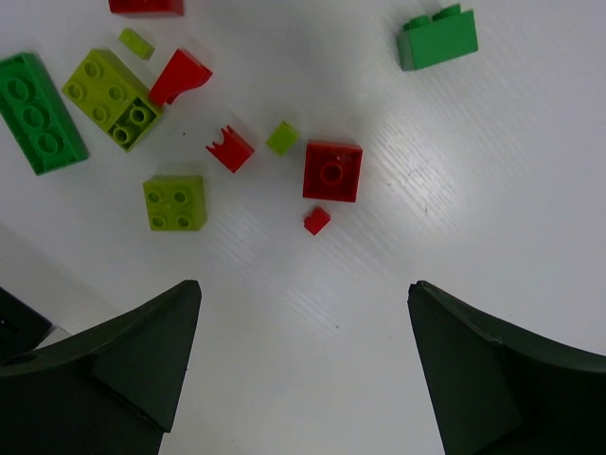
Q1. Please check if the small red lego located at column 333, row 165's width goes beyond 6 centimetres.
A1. No.

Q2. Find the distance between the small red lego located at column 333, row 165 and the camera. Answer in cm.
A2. 21.5 centimetres.

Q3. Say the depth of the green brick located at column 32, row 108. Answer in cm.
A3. 21.6 centimetres.

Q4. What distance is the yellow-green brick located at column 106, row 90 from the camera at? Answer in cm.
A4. 20.1 centimetres.

